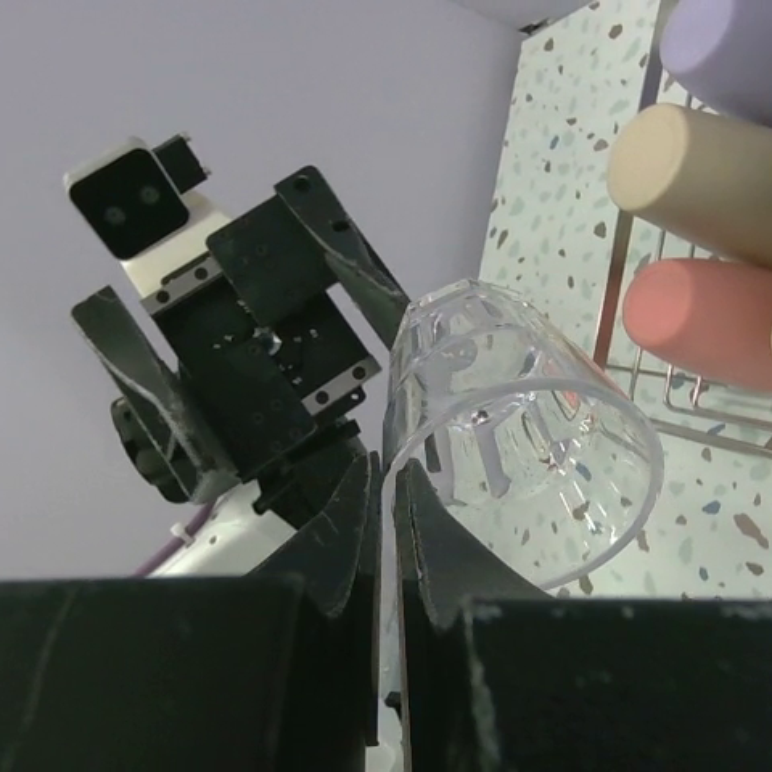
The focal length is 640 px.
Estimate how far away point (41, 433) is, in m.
0.679
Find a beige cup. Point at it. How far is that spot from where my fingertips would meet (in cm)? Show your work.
Where the fingertips would meet: at (389, 472), depth ~ 14.9 cm
Beige cup: at (702, 176), depth ~ 33.9 cm
Forward = object depth - fingertip depth = 33.9 - 14.9 = 19.0 cm
Right of the fingertips ~ 16.7 cm
Down from the fingertips ~ -13.7 cm
Distance = sqrt(forward**2 + right**2 + down**2) = sqrt(19.0**2 + 16.7**2 + (-13.7)**2) = 28.8 cm
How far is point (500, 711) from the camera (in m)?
0.031
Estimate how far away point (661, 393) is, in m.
0.520
